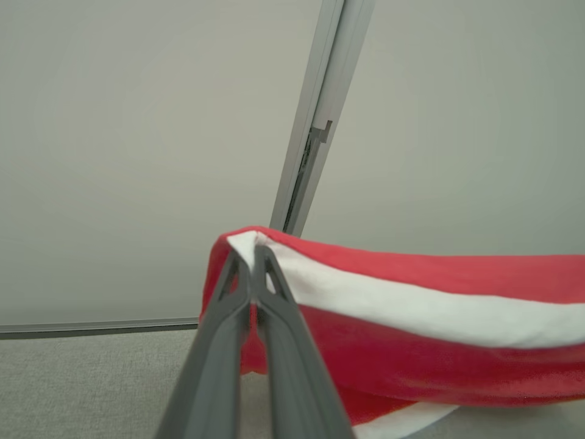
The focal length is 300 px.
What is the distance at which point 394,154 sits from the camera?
1.844 ft

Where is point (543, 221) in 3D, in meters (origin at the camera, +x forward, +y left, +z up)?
(0.802, -0.631, -0.006)

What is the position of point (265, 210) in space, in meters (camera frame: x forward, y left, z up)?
(0.542, 0.048, 0.016)

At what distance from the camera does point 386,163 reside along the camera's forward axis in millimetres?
567

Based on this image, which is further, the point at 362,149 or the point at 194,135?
the point at 362,149

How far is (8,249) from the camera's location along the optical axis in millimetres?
416

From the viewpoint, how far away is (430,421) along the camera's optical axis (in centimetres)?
21.6

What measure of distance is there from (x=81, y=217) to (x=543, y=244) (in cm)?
109.6

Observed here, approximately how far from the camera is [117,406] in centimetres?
17.4

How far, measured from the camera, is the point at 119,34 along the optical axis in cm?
34.3

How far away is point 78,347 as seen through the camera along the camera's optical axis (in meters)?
0.205

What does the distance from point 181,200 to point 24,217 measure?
0.774 ft

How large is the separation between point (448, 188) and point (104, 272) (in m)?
0.686

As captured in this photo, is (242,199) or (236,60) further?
(242,199)

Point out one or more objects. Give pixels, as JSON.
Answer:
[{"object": "red knit garment", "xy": [447, 275]}]

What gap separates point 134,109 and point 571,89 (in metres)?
0.782

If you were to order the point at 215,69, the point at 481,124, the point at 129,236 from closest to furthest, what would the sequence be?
the point at 215,69 → the point at 129,236 → the point at 481,124

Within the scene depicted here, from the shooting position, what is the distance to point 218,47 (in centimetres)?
38.7
